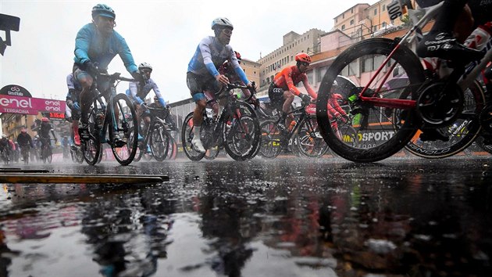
The physical width of the bicycle wheel seen at (366,113) comes out to 0.74m.
The longest side of the cycling jersey seen at (101,48) is approximately 0.68m.
Side to side, the width of the road bike seen at (110,121) is about 0.49m.
The bicycle wheel seen at (366,113) and the road bike seen at (110,121) differ in depth, and the closer of them is the bicycle wheel.
